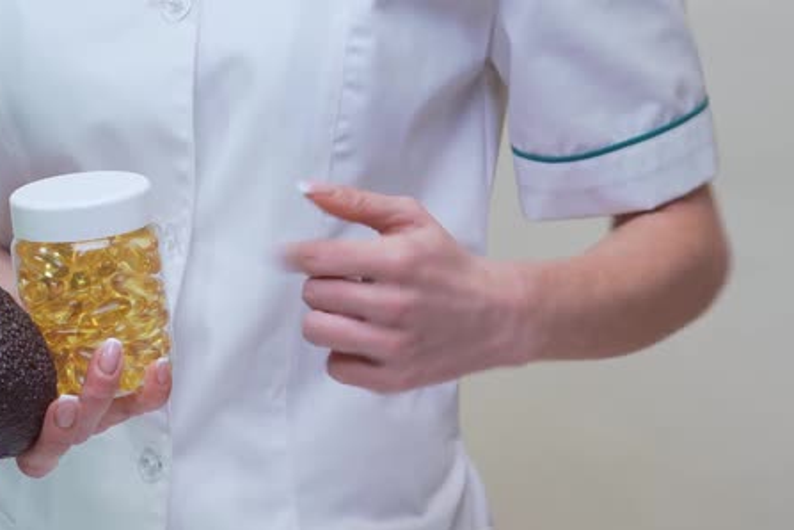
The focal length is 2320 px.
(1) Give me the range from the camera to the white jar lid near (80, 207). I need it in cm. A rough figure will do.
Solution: It's 115 cm away.
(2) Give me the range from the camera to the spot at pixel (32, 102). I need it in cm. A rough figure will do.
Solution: It's 124 cm away.
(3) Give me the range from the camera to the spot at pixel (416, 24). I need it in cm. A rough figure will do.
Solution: It's 122 cm away.
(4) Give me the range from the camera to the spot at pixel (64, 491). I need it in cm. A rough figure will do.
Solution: It's 129 cm away.
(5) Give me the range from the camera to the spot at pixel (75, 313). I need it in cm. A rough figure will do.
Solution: It's 120 cm away.
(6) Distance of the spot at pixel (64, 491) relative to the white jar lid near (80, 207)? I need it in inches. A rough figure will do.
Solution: Approximately 8 in.
